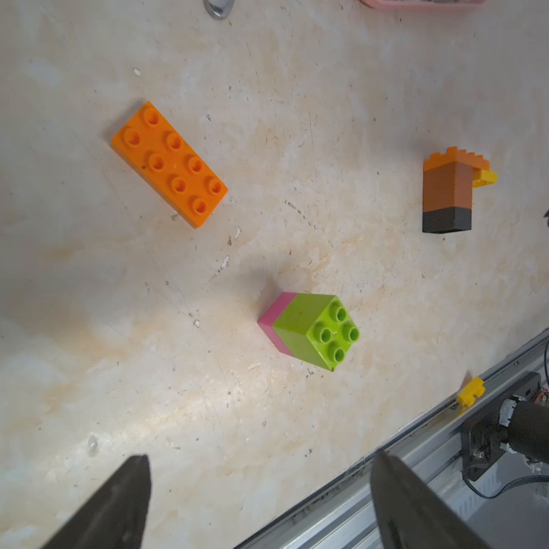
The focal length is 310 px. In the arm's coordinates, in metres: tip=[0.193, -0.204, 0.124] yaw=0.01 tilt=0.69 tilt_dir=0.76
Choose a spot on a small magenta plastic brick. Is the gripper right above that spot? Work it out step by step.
Small magenta plastic brick: at (266, 323)
Going straight down, the gripper lands at: (162, 374)
Offset right in the picture ≈ 0.068 m
Offset up in the picture ≈ 0.026 m
Picture right, in the arm's axes = (cos(yaw), sin(yaw)) = (cos(0.01), sin(0.01)) = (1.000, 0.010)
Picture up, in the arm's axes = (-sin(yaw), cos(yaw)) = (-0.010, 1.000)
Move = offset right * picture right + offset up * picture up = 0.068 * (1.000, 0.010) + 0.026 * (-0.010, 1.000) = (0.068, 0.027) m
Target = tip + move = (0.193, -0.204) + (0.068, 0.027) = (0.261, -0.177) m
Distance to move = sqrt(0.068^2 + 0.027^2) = 0.073 m
Lined up (within 0.02 m)? 0.073 >= 0.02, so no
